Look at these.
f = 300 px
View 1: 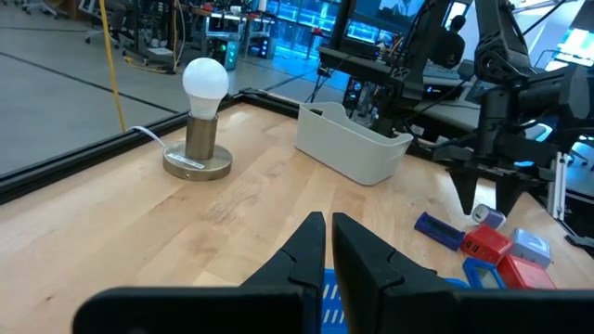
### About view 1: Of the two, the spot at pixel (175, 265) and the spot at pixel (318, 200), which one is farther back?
The spot at pixel (318, 200), I'd say.

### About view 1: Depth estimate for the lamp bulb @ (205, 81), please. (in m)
Maybe 0.378 metres.

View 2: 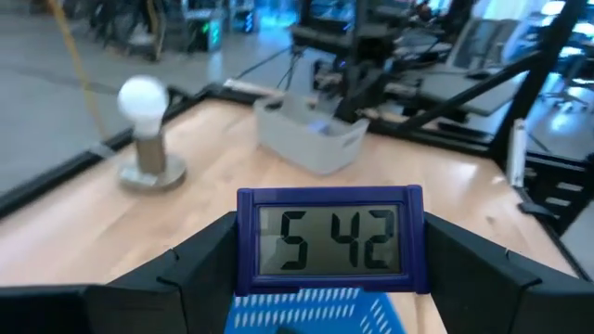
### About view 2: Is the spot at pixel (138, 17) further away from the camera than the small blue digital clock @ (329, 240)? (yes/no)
yes

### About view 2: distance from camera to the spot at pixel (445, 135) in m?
Looks like 0.769 metres.

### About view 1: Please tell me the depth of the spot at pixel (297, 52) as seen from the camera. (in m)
Approximately 4.136 metres.

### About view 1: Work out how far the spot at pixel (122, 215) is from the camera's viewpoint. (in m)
Close to 0.316 metres.

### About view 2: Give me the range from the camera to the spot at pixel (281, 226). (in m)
That's 0.092 metres.

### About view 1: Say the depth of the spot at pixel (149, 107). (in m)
Depth: 2.928 metres.

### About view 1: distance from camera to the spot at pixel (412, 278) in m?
I'd estimate 0.061 metres.

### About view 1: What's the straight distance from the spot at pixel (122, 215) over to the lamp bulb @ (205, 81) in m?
~0.186 metres

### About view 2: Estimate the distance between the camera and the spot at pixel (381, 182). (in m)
It's 0.559 metres away.

